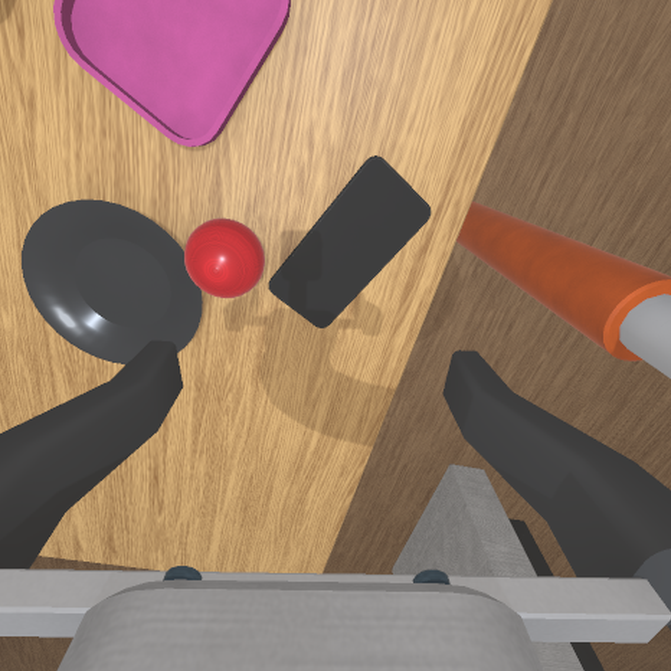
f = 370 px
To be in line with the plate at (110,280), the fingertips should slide 202 mm to the left.
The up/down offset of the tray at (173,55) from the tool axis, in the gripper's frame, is 117 mm up.
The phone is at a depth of 335 mm.
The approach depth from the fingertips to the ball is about 184 mm.
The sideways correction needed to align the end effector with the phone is 28 mm to the right.
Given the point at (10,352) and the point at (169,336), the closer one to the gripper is the point at (169,336).
